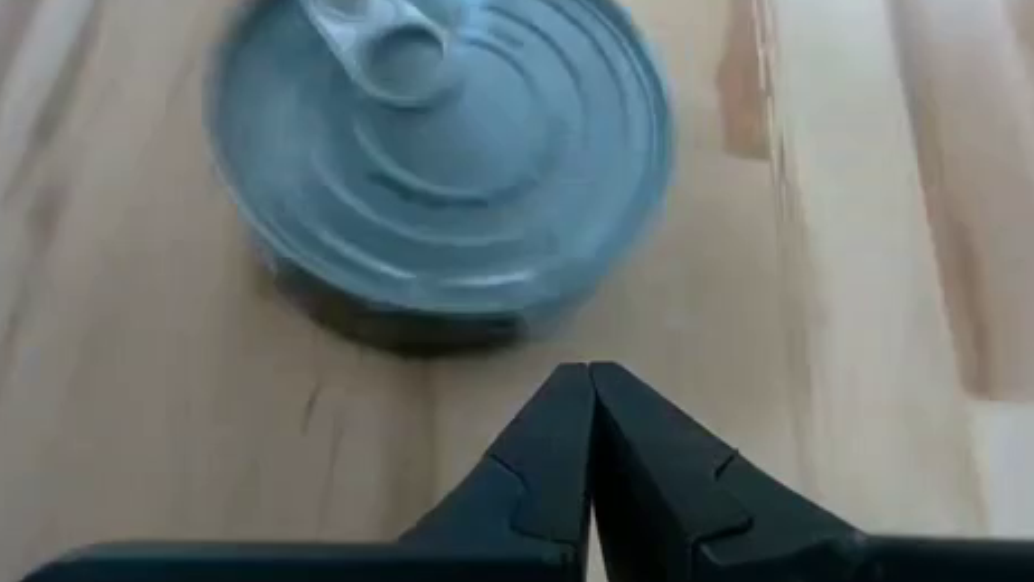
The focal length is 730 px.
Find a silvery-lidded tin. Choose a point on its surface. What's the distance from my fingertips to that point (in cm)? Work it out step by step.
Where the fingertips would meet: at (595, 399), depth ≈ 11.0 cm
Silvery-lidded tin: at (442, 128), depth ≈ 13.6 cm
Forward = object depth - fingertip depth = 13.6 - 11.0 = 2.6 cm
Right of the fingertips ≈ -2.6 cm
Down from the fingertips ≈ -4.6 cm
Total distance = √(forward² + right² + down²) = √(2.6² + (-2.6)² + (-4.6)²) = 5.9 cm
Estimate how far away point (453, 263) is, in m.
0.131
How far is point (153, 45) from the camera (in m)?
0.165
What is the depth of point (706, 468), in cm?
7.1
